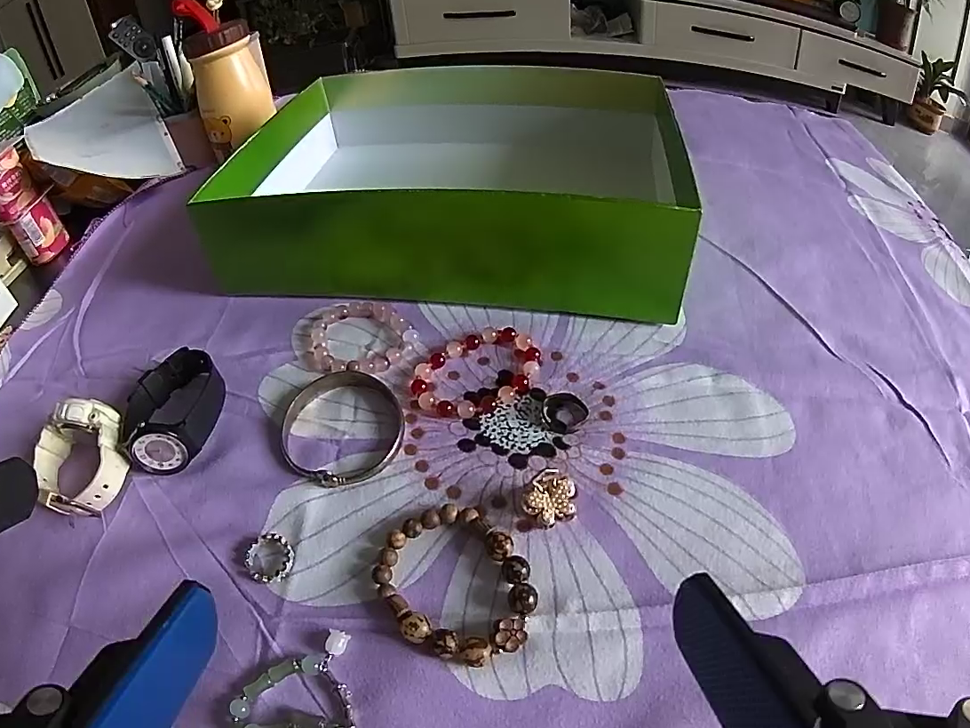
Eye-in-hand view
**When the white watch is spotted after the brooch during a straight side-to-side glance across the photo, toward which side, left or right, is the glance moving?**
left

**If the image were cropped to keep only x >= width / 2, would the white watch be cut out?**
yes

